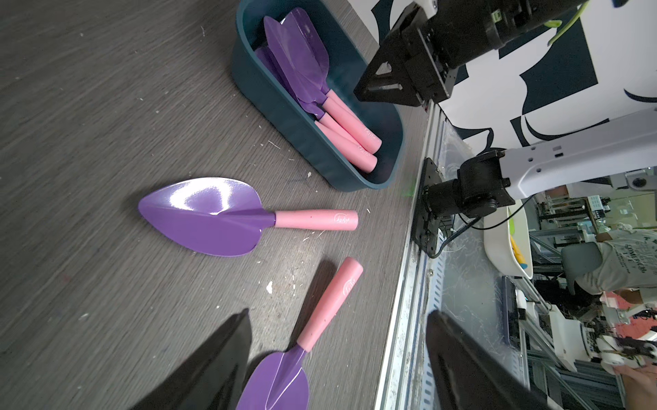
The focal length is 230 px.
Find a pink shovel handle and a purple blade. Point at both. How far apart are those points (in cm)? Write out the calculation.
Pink shovel handle: at (350, 271), depth ~ 26.3 cm
Purple blade: at (208, 214), depth ~ 20.8 cm
Difference across the image ~ 14.7 cm
Depth difference = 26.3 - 20.8 = 5.5 cm
Total distance = sqrt(difference across the image**2 + depth difference**2) = sqrt(14.7**2 + 5.5**2) = 15.7 cm
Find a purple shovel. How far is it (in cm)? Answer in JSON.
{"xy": [277, 389], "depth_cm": 21.5}
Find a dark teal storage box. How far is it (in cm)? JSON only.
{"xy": [256, 83], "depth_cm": 23.9}
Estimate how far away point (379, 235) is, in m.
0.365
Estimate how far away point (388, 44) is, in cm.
20.1
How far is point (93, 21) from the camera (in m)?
0.193
